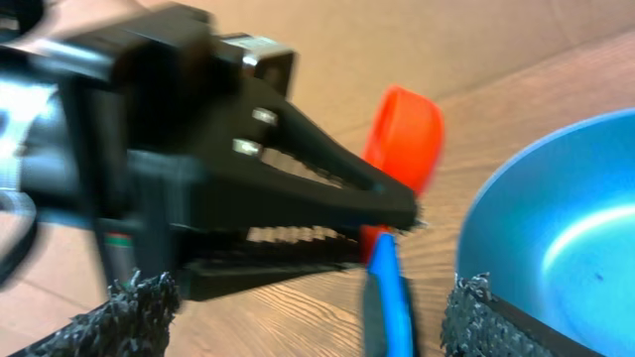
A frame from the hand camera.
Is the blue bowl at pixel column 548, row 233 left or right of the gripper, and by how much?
right 17.1 cm
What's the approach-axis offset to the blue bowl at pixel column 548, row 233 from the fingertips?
12.6 cm
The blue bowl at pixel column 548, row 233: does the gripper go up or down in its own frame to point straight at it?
down
